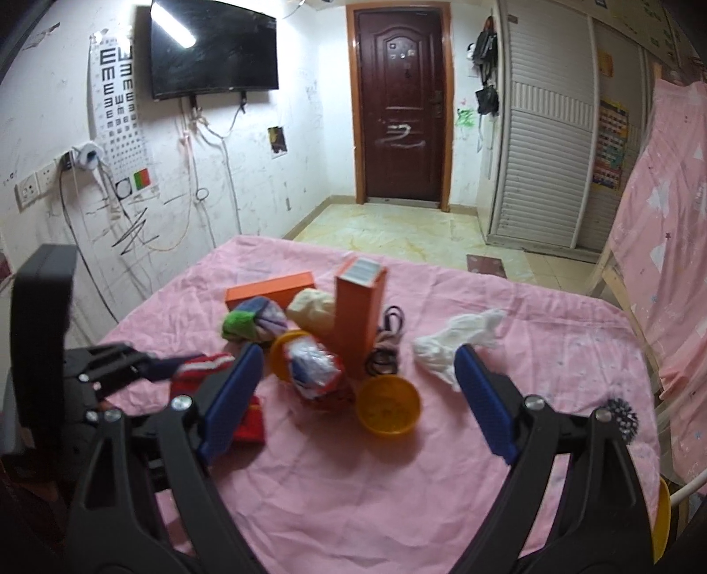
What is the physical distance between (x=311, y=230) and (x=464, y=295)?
2.079 m

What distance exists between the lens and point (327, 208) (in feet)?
8.647

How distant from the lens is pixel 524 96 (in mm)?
1230

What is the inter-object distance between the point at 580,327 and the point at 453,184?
2.403 meters

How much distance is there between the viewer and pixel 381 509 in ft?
0.378

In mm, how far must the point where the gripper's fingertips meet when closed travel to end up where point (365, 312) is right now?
31

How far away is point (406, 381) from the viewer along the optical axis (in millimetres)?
168

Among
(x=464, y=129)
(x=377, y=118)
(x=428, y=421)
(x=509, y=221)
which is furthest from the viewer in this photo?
(x=377, y=118)

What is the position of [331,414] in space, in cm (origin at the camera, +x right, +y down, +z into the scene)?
(-1.9, 9.5, 17.2)

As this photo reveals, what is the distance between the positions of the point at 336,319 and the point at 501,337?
0.500 feet

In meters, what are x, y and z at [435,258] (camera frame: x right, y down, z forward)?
(0.517, -0.135, 1.787)

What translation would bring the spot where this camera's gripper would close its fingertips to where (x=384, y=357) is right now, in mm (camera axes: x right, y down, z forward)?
(19, 25, 73)

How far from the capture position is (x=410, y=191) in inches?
100.43

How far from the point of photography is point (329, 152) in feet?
8.048

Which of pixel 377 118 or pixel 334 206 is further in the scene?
pixel 334 206

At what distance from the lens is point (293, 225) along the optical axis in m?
2.096

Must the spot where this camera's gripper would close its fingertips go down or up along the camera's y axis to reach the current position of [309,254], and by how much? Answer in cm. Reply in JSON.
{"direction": "up", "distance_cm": 6.8}

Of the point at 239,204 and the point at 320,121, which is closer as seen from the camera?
the point at 239,204

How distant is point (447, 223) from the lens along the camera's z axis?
226.3cm

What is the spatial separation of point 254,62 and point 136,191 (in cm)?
99.5

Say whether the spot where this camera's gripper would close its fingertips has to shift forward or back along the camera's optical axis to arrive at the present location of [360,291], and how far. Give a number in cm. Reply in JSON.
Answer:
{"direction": "forward", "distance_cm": 1.9}

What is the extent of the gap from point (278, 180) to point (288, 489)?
6.299 ft

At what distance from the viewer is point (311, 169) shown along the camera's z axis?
2.237 metres

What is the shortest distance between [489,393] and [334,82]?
2697 mm

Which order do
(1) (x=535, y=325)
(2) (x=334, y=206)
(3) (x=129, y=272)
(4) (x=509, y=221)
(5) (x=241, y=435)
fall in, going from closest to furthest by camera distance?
(5) (x=241, y=435) < (1) (x=535, y=325) < (3) (x=129, y=272) < (4) (x=509, y=221) < (2) (x=334, y=206)

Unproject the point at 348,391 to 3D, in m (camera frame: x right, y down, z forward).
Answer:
(-0.006, 0.070, 0.157)
